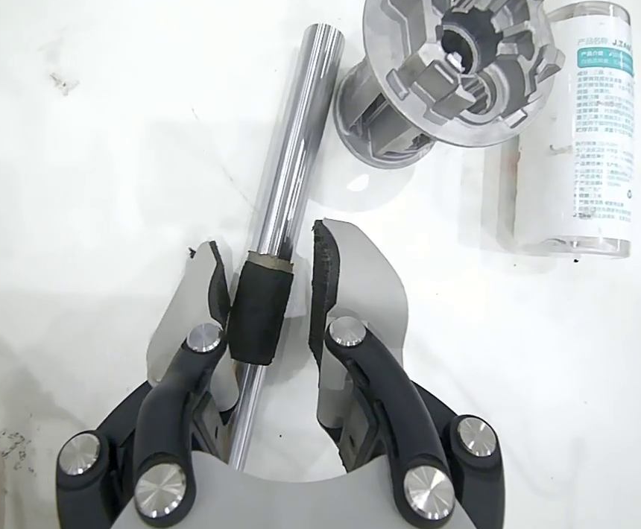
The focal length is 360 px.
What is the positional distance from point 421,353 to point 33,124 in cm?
16.6

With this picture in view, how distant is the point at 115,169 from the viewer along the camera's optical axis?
0.123 meters

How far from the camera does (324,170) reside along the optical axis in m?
0.139

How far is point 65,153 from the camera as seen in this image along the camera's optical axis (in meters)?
0.120

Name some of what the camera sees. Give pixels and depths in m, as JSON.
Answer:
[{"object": "spray bottle", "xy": [592, 162], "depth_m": 0.120}, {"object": "grey cast-metal hub", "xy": [454, 80], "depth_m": 0.081}, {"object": "chrome rod", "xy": [297, 139], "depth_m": 0.124}]

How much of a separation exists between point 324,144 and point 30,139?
103mm

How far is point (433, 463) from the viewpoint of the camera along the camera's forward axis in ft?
0.207

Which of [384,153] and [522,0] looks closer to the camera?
[522,0]

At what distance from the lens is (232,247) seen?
0.435 ft

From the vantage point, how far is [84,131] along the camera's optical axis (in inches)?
4.76

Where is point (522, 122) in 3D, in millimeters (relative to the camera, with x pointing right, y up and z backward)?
(54, 39, -95)

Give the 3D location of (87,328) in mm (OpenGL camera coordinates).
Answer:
(-82, -22, -123)

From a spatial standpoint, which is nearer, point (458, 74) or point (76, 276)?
point (458, 74)

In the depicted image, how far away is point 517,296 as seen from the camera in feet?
0.516

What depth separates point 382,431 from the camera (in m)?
0.070

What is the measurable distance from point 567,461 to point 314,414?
12.5 cm

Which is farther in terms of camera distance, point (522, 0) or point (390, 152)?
point (390, 152)

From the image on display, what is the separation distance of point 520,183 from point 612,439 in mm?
136
